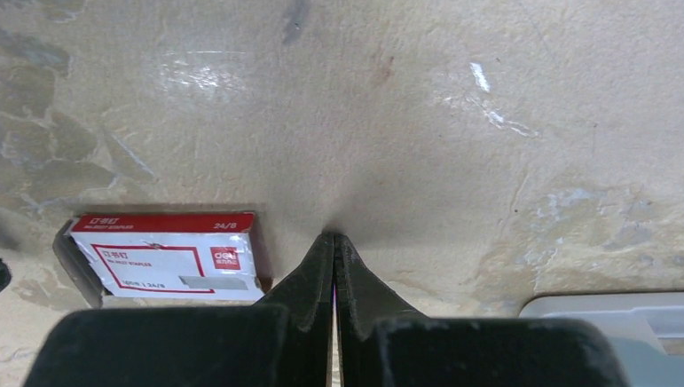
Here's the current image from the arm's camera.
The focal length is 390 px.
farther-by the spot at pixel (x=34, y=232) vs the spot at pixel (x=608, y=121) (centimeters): 4.3
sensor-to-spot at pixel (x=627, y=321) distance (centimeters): 15.1
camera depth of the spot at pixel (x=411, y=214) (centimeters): 14.0
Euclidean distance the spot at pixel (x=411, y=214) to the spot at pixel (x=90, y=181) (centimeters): 11.8
